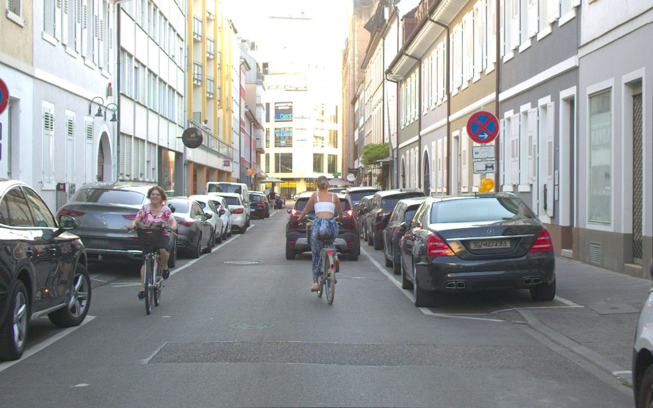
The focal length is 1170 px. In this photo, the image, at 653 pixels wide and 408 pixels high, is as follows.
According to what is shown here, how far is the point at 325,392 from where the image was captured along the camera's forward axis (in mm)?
8850

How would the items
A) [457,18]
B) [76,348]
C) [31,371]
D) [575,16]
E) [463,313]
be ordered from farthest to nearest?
[457,18] → [575,16] → [463,313] → [76,348] → [31,371]

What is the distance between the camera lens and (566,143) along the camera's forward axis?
25.1 m

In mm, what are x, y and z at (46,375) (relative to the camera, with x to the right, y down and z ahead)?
(-2313, 1452, 9708)

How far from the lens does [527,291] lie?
15574 mm

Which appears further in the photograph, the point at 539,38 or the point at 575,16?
the point at 539,38

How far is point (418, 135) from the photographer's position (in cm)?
6039

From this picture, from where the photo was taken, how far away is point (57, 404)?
8.38 m

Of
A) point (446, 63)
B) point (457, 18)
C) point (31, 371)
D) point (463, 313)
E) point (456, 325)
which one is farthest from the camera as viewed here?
point (446, 63)

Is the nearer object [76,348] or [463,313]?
[76,348]

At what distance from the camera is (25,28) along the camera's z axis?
81.4 feet

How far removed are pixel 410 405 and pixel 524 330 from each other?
5.29 metres

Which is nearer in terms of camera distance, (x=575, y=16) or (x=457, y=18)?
(x=575, y=16)

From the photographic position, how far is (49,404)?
8392mm

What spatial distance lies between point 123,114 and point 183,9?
17.0 m

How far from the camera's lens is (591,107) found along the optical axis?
894 inches

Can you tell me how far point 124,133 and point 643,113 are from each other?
69.8ft

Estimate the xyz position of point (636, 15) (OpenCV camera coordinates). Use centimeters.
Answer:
(526, -308, 1962)

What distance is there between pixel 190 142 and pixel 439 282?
4345 centimetres

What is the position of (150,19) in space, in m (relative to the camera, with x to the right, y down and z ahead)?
(-6.45, -6.65, 43.28)

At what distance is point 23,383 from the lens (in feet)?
30.5

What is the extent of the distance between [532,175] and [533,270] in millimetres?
14876

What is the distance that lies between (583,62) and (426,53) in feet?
101
